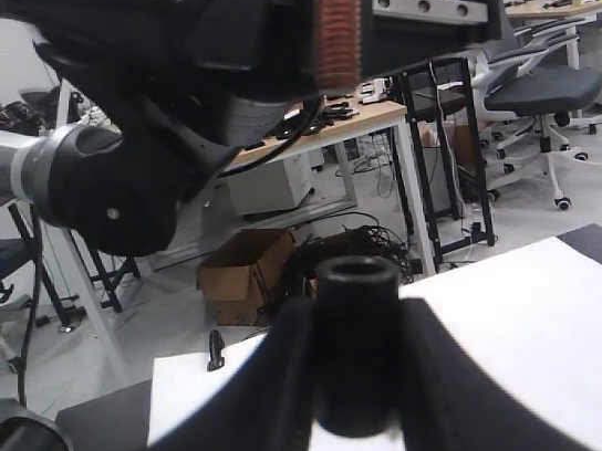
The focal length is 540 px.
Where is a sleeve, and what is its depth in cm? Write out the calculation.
Pixel: (357, 376)
Edge pixels: (356, 257), (356, 438)
Size in the image = 438 - 257 = 181 px
True size ≈ 3.5 cm
Distance from the camera = focal length · true size / size in the image = 540 · 3.5 / 181 = 10.4 cm
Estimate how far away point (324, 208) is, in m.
3.217
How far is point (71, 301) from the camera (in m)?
2.650
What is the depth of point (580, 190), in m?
2.685
